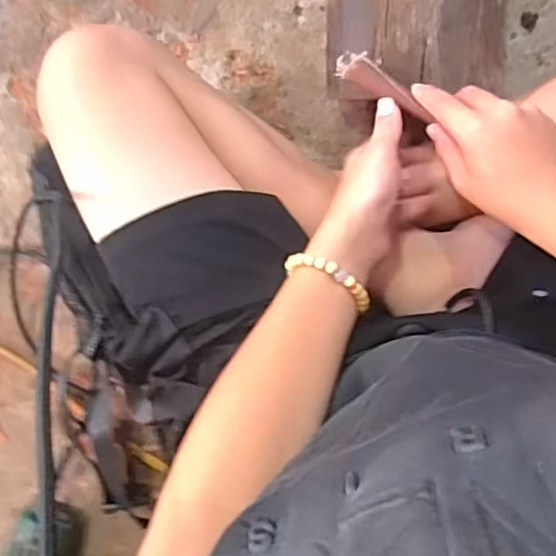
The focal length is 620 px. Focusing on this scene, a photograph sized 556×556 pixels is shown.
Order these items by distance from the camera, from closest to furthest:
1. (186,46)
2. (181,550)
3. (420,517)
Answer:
(420,517) → (181,550) → (186,46)

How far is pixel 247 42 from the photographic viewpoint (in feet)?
1.752

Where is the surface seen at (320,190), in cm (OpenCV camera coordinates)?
(3.0, -6.3, 43.8)

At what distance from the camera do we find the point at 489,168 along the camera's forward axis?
0.352 metres

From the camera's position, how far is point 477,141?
1.151ft

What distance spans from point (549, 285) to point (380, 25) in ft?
0.670

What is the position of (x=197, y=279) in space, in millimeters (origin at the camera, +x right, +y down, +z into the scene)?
(-50, 0, 383)

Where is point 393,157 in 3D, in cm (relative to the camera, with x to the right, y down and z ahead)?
(7.1, -7.4, 37.7)

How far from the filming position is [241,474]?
289 millimetres

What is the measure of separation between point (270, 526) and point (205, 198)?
216mm

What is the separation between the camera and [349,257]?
0.360 meters

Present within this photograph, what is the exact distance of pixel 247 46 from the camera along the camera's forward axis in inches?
21.06

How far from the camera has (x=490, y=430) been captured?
20.7cm

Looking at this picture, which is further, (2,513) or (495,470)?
(2,513)

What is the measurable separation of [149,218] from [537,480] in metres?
0.266

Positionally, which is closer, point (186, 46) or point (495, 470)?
point (495, 470)

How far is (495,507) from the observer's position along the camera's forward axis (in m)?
0.180

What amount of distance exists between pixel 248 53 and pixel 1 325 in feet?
1.116

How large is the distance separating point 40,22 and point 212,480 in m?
0.462

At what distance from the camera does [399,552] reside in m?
0.171

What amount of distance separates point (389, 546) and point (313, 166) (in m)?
0.310

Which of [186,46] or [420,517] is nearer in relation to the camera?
[420,517]

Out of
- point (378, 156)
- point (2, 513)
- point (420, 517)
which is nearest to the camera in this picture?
point (420, 517)
